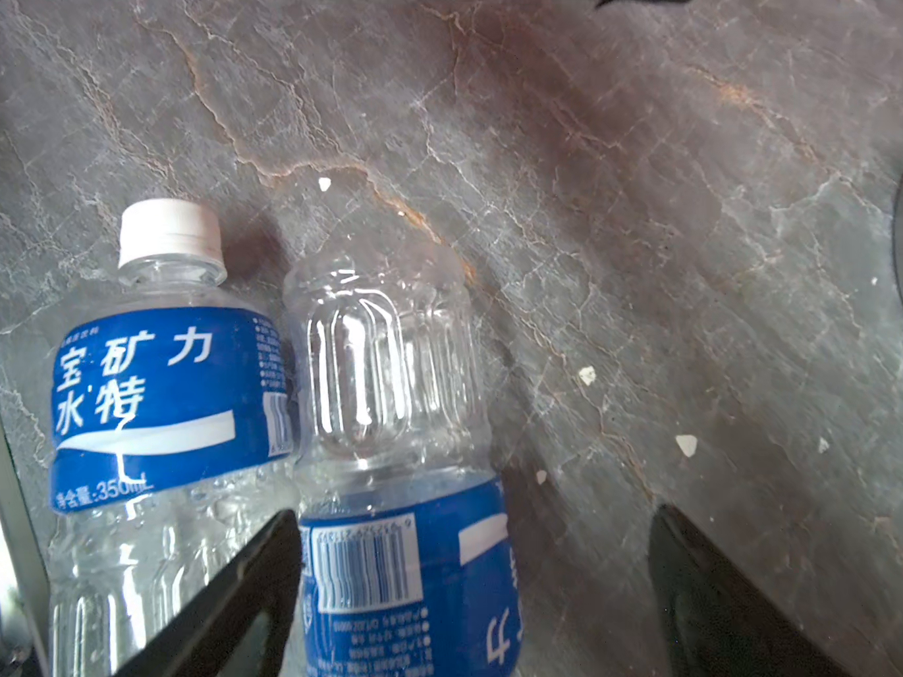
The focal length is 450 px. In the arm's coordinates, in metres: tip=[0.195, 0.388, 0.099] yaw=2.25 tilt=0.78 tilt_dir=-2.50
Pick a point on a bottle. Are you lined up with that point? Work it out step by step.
Bottle: at (172, 432)
Spot straight below the gripper: (461, 515)
Error right in the image ≈ -0.077 m
Error up in the image ≈ 0.020 m
Image right, in the arm's axes = (cos(yaw), sin(yaw)) = (cos(2.25), sin(2.25)) = (-0.628, 0.778)
Image up, in the arm's axes = (-sin(yaw), cos(yaw)) = (-0.778, -0.628)
Move = error right * image right + error up * image up = -0.077 * (-0.628, 0.778) + 0.020 * (-0.778, -0.628) = (0.033, -0.072) m
Goal = tip + move = (0.195, 0.388) + (0.033, -0.072) = (0.228, 0.316) m
Length of the move = sqrt(0.033^2 + (-0.072)^2) = 0.079 m
Lined up (within 0.02 m)? 0.079 >= 0.02, so no
